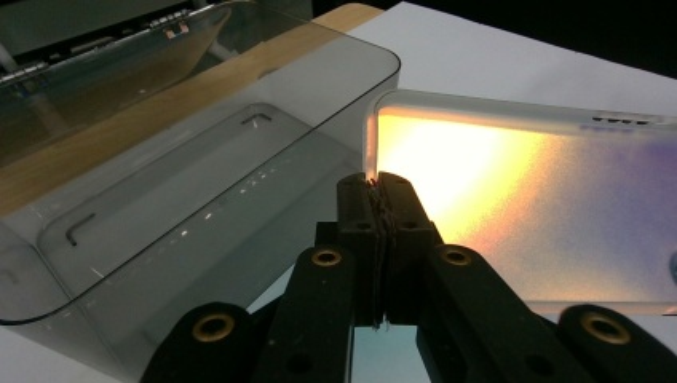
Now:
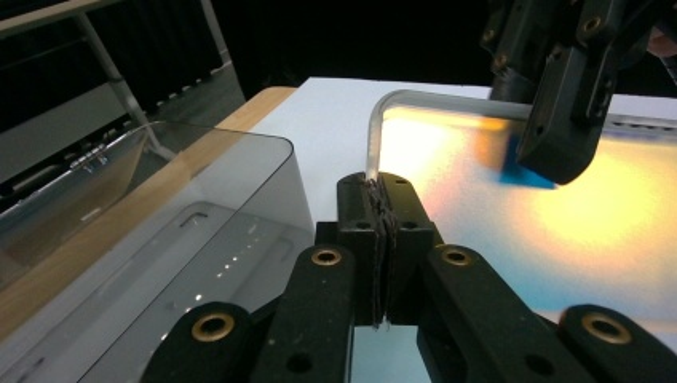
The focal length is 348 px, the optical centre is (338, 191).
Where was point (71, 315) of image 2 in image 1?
[123, 181]
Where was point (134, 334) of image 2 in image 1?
[207, 216]
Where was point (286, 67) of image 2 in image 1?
out of view
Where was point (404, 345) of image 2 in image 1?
hidden
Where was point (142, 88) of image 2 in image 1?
out of view
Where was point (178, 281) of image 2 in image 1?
[259, 174]
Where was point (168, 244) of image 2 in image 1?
[226, 138]
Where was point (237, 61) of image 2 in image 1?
out of view
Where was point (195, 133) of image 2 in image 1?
[285, 23]
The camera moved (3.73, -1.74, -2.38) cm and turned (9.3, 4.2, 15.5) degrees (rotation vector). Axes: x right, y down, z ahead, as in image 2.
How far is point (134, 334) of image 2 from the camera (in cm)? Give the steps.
Same point in image 1: (207, 216)
Lens distortion: small
Corrected for the turn = (207, 216) rotated by (-9.3, -4.2, -15.5) degrees = (192, 315)
Shift in x = 192 - 134 = 58 px
Pixels from centre = 192 - 338 = -146 px
Depth = (focal length * move right - pixels from centre * move ahead) / shift = (348 * 3.73 - (-146) * (-2.38)) / 58 = (1298.04 - 347.48) / 58 = 950.56 / 58 = 16.4 cm
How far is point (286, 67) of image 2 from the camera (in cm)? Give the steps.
Same point in image 1: out of view, so can't triangulate
Depth by eye ~ 127.6 cm
